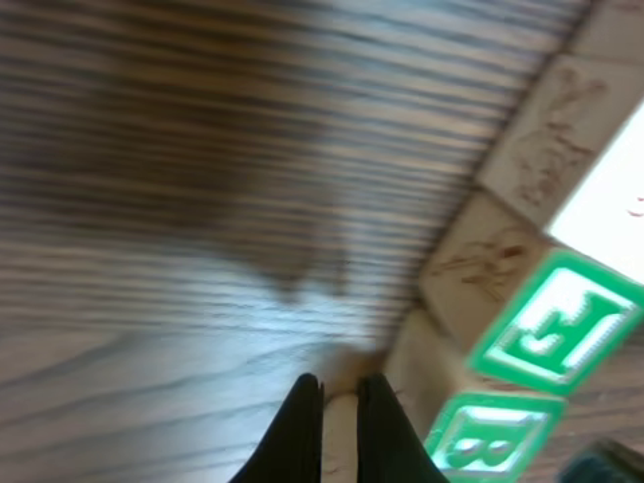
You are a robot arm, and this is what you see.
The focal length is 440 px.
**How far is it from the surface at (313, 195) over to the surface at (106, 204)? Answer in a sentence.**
The segment joining the surface at (313, 195) and the surface at (106, 204) has a length of 4.4 cm.

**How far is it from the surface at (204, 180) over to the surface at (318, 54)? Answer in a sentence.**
The segment joining the surface at (204, 180) and the surface at (318, 54) has a length of 3.5 cm.

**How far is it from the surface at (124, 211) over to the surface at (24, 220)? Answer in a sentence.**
The segment joining the surface at (124, 211) and the surface at (24, 220) has a length of 2.0 cm.

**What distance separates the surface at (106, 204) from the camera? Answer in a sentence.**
The distance between the lens and the surface at (106, 204) is 9.3 cm.

